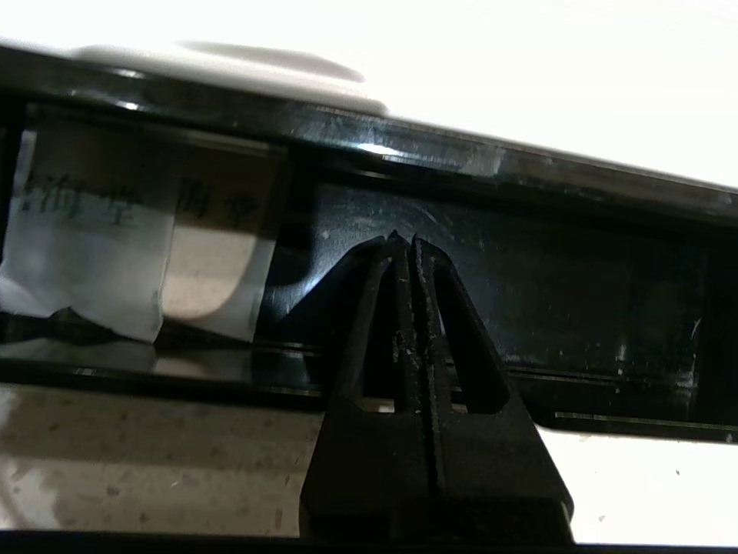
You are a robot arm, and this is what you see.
(1) Distance between the surface at (314,299) and the surface at (36,516) please
(Unit: cm)
Solution: 9.9
(2) Distance between the surface at (347,198) and the surface at (689,264) please
(Unit: cm)
Solution: 10.8
(3) Distance between the surface at (516,234) and the surface at (67,461) please
(Unit: cm)
Solution: 14.2
(4) How far away does the surface at (549,289) sit from the point where this was shot in cm?
Solution: 14.7
(5) So how far away from us is the surface at (689,264) in this picture in cm?
Solution: 15.4
(6) what depth is the surface at (36,516) at
(Unit: cm)
Solution: 13.7
